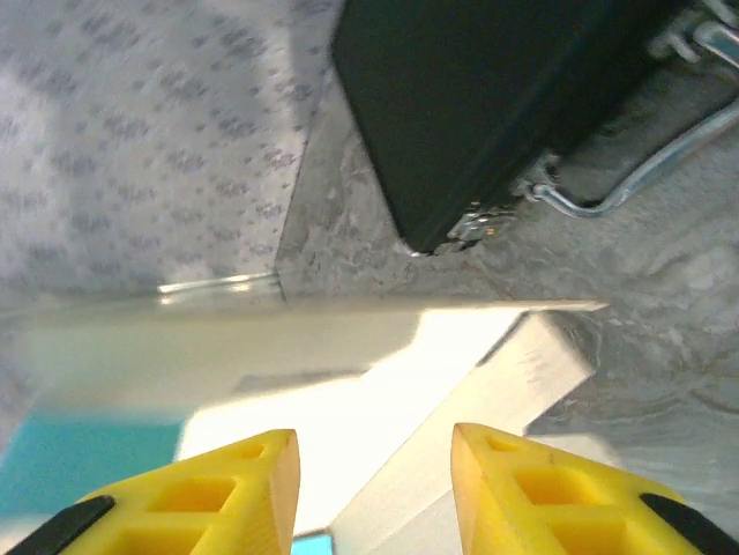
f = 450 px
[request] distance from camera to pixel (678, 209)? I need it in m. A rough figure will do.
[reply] I'd say 0.21 meters.
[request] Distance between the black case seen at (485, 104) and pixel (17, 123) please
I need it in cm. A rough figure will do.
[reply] 52 centimeters
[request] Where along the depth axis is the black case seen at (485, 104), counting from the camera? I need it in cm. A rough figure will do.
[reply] About 22 centimeters.
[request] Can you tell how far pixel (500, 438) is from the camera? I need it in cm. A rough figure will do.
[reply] About 8 centimeters from the camera.
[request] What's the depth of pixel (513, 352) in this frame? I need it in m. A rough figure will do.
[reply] The camera is 0.14 meters from pixel (513, 352).
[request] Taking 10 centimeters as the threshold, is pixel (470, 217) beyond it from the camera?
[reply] yes
